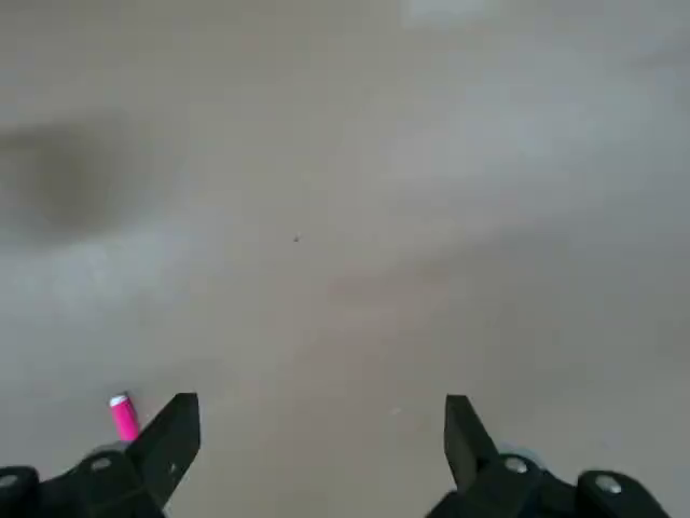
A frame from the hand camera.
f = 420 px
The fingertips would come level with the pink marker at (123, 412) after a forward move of 0.255 meters.
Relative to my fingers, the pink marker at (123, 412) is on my left.
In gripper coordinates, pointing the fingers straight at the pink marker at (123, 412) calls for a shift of 0.228 meters to the left and 0.136 meters down.
